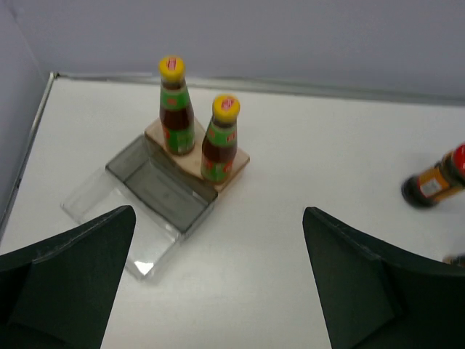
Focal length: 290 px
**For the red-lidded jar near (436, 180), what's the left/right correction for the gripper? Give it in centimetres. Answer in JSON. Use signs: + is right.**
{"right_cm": 33.5}

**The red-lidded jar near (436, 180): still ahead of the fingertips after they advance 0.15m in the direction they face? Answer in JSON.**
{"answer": true}

